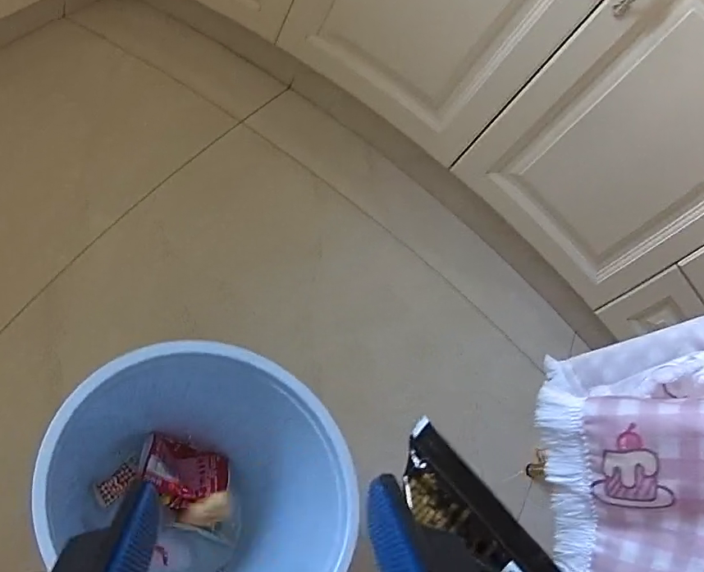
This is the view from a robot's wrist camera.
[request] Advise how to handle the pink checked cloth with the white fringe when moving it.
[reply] Grip a fold gently, without snagging the fringe.
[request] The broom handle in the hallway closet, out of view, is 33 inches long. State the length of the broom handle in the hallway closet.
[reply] 33 inches
[request] i need the depth for the light blue bin at (306,438)
Use centimeters. Leave out the unit.
[reply] 40.4
[request] Give me the depth of point (325,269). Use centimeters. Leave out the unit.
[reply] 78.8
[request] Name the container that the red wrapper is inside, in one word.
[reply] Bin
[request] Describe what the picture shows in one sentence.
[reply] A gripper is seen from above over a light blue bin with some litter in it, on a beige tiled floor near cream cabinets and a pink checked cloth.
